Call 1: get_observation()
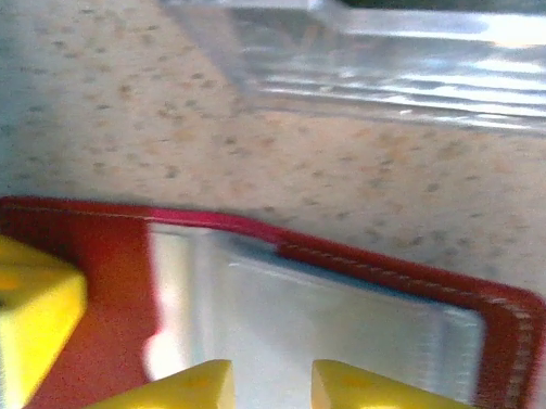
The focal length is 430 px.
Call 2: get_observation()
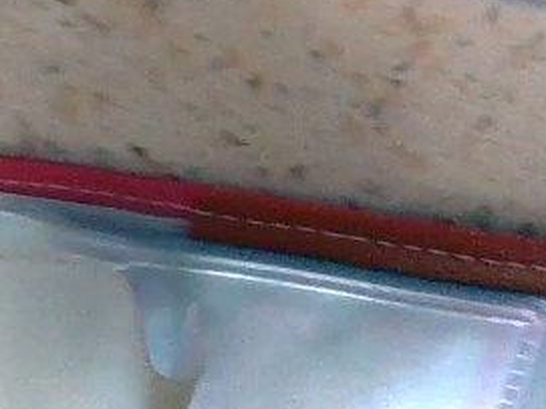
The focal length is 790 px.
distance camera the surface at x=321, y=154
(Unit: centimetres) about 9.7cm
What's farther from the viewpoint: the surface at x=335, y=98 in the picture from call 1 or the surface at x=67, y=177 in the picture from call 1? the surface at x=67, y=177 in the picture from call 1
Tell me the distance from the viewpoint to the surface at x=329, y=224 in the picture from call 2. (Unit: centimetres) about 9.9cm
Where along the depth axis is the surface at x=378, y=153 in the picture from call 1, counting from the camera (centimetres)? about 10.2cm
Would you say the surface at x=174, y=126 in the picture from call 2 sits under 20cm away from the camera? yep
